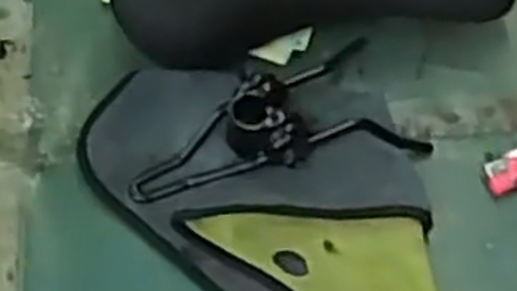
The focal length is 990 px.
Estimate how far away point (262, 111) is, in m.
0.600
